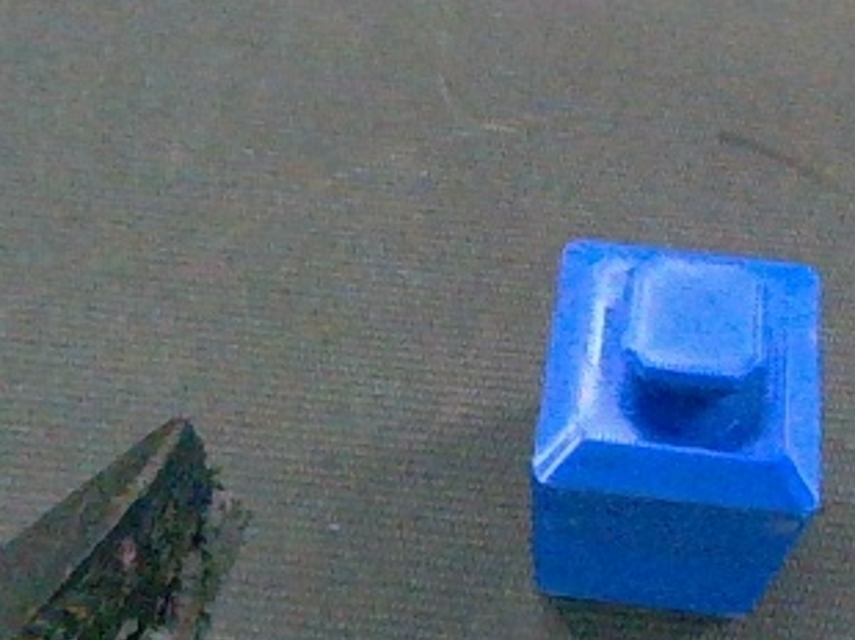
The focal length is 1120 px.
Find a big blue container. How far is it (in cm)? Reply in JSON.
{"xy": [674, 459], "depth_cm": 17.2}
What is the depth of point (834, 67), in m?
0.324
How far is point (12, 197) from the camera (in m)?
0.283
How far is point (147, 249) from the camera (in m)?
0.276
